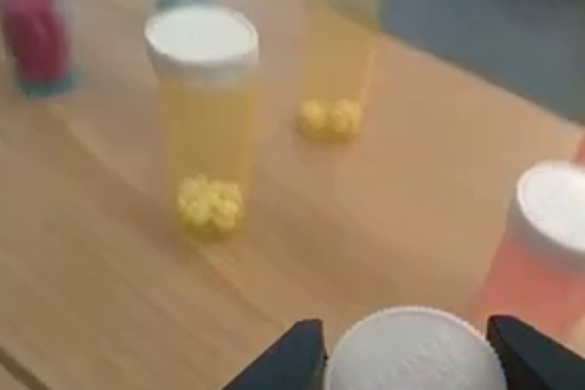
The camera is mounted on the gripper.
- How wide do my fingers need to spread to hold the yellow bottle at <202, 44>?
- Somewhere near 2.2 cm.
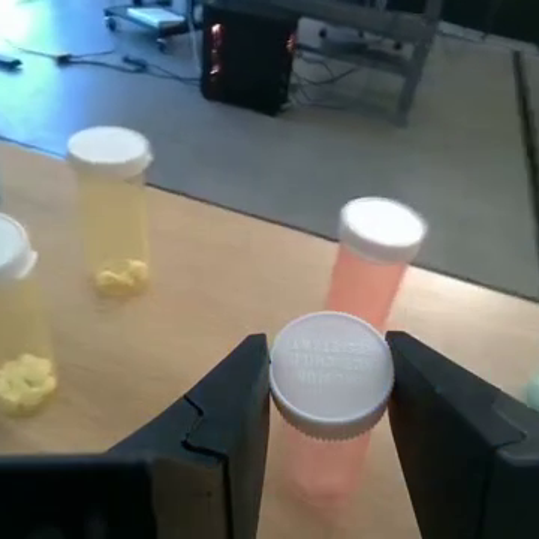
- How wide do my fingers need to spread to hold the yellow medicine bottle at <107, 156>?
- Somewhere near 2.3 cm.
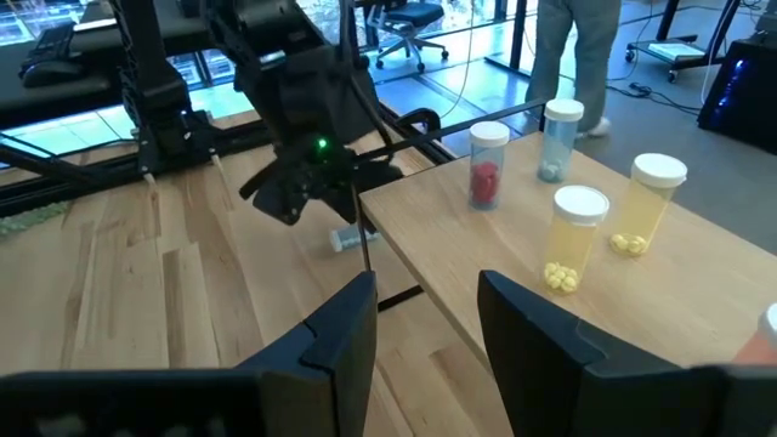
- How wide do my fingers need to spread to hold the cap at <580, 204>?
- Somewhere near 2.6 cm.
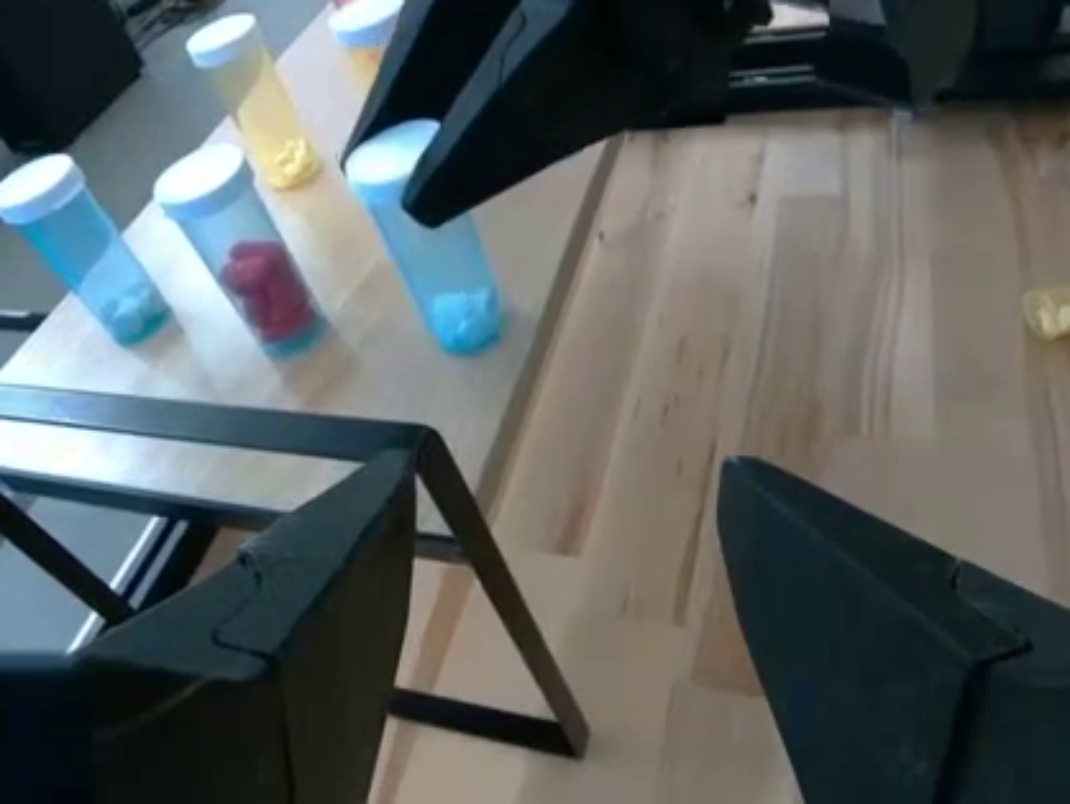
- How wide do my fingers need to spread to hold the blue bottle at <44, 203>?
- Somewhere near 2.2 cm.
